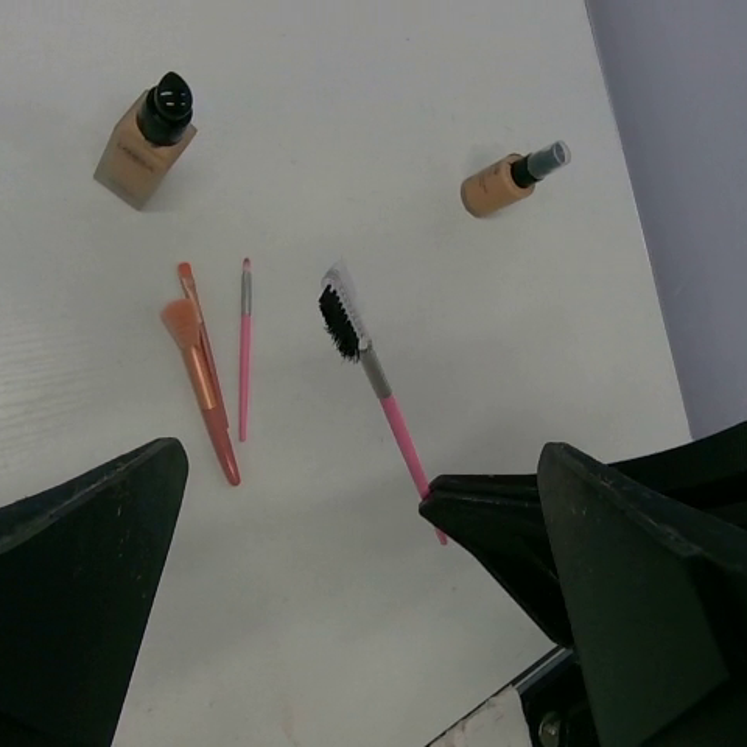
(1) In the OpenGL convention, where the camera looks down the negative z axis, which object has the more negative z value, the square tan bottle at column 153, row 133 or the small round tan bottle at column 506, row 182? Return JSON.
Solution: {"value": "the small round tan bottle"}
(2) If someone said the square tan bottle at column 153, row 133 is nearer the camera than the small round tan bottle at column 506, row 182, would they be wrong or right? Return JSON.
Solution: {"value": "right"}
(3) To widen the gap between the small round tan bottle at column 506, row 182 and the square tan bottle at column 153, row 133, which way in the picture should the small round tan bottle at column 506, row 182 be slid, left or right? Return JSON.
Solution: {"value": "right"}
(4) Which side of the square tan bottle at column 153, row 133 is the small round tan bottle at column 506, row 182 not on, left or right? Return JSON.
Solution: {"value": "left"}
